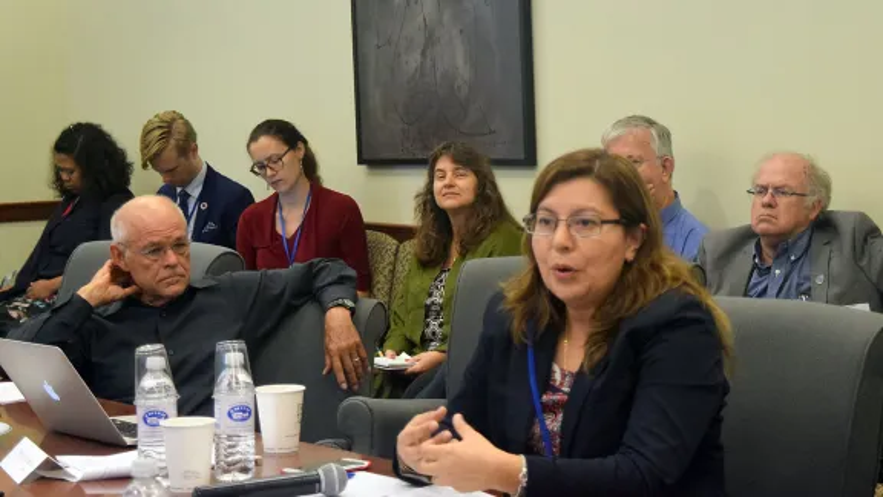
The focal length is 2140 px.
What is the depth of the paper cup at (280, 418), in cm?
395.2
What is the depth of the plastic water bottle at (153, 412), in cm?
384.4
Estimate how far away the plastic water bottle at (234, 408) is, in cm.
383.7
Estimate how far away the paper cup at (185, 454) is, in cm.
350.2
